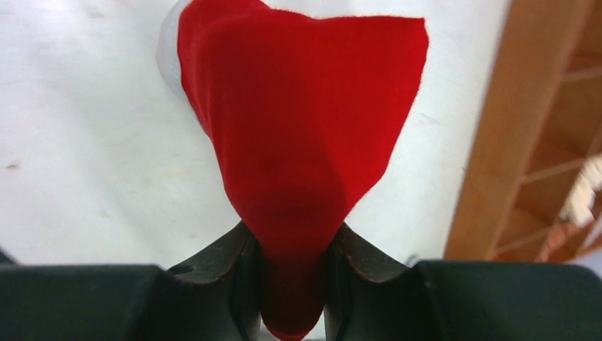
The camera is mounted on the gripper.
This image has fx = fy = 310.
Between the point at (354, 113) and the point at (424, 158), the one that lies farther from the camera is the point at (424, 158).
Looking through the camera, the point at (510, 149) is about 249 mm away.
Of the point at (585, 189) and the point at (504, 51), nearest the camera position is the point at (504, 51).
